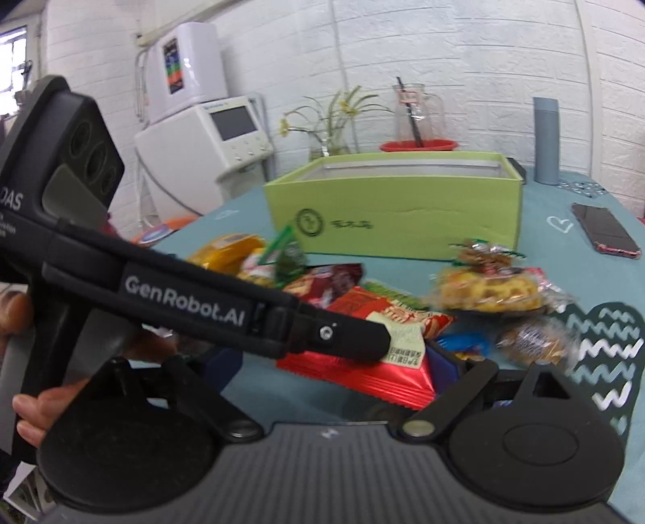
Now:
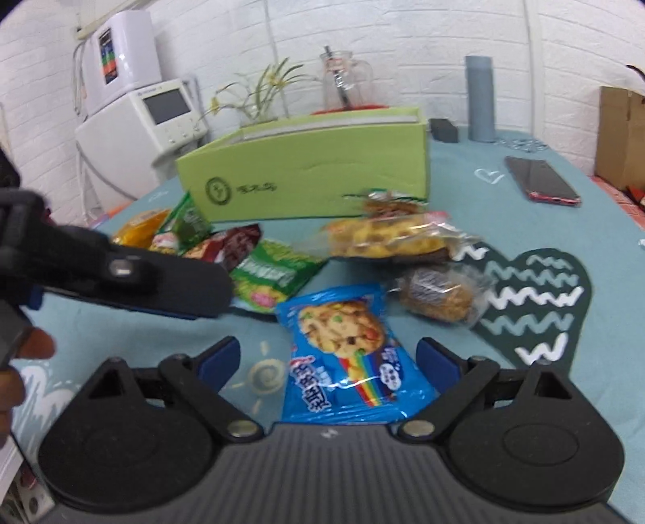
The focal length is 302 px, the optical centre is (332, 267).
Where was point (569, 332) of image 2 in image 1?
[632, 381]
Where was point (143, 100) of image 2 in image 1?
[210, 114]
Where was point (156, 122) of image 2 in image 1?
[223, 138]
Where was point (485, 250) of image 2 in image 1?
[565, 303]
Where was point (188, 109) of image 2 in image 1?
[254, 127]
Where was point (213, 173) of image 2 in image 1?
[305, 204]
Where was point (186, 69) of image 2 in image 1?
[253, 87]
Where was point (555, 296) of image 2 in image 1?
[622, 348]
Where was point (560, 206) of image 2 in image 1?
[623, 259]
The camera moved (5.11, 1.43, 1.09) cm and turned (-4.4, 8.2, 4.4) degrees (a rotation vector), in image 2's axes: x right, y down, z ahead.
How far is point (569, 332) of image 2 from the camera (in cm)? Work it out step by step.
Same point in image 1: (632, 381)
Lens distortion: too large to triangulate
Estimated depth ≈ 14.3 cm
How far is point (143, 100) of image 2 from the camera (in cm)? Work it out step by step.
Same point in image 1: (210, 114)
Lens distortion: too large to triangulate
Estimated depth ≈ 61.3 cm
